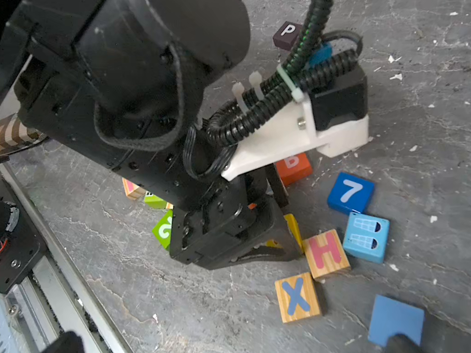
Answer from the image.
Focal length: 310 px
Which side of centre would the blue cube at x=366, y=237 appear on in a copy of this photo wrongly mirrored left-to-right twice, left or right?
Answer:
right
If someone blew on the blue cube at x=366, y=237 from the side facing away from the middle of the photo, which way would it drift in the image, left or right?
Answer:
left
